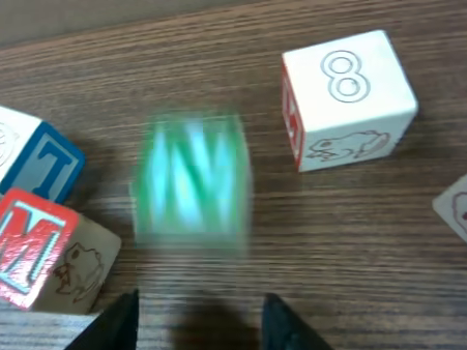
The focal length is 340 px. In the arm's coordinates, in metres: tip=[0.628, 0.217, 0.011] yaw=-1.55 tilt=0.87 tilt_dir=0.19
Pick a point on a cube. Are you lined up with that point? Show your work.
Cube: at (349, 99)
Going straight down, the gripper lands at: (208, 312)
Error right in the image: about 0.045 m
Error up in the image: about 0.053 m
Image right, in the arm's axes = (cos(yaw), sin(yaw)) = (cos(-1.55), sin(-1.55)) = (0.021, -1.000)
Image up, in the arm's axes = (-sin(yaw), cos(yaw)) = (1.000, 0.021)
Move = error right * image right + error up * image up = 0.045 * (0.021, -1.000) + 0.053 * (1.000, 0.021) = (0.054, -0.044) m
Target = tip + move = (0.628, 0.217) + (0.054, -0.044) = (0.682, 0.173) m
Length of the move = sqrt(0.054^2 + (-0.044)^2) = 0.070 m
Lined up (within 0.02 m)? 0.070 >= 0.02, so no
